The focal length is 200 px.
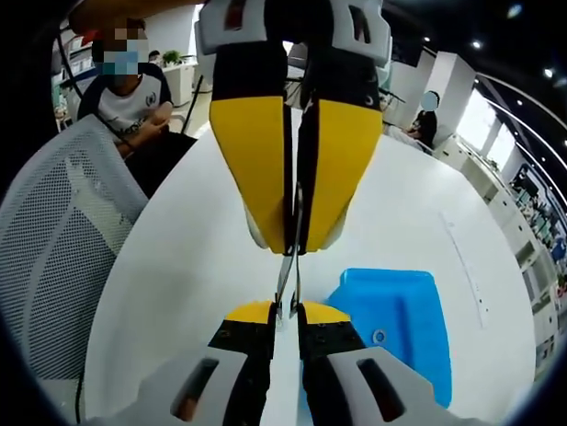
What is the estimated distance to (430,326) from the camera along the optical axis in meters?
0.136

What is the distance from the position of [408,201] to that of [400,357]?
31.5 cm

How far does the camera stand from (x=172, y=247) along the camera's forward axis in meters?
0.197

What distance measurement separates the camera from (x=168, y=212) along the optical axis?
0.752ft

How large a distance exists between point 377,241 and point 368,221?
0.039 m

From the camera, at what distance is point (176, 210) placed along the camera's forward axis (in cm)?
23.5

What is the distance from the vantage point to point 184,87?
95.76 inches

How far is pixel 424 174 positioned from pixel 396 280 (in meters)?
0.503

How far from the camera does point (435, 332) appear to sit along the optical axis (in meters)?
0.126

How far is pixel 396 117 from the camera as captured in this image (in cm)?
337.8

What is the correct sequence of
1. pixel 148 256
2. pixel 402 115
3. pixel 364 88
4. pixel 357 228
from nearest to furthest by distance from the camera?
pixel 364 88 → pixel 148 256 → pixel 357 228 → pixel 402 115

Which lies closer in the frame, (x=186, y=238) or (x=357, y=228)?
(x=186, y=238)

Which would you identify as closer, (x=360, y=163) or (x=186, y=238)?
(x=360, y=163)

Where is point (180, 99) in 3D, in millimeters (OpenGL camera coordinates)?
(-1711, 1856, -2477)

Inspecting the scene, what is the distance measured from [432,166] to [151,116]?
3.468ft

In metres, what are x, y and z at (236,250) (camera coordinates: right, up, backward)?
(-0.053, -0.042, -0.213)

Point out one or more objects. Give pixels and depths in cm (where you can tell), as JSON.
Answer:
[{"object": "blue container", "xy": [412, 312], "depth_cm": 17.1}, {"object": "seated person", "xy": [132, 104]}]

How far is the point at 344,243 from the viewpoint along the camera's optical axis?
0.811 feet
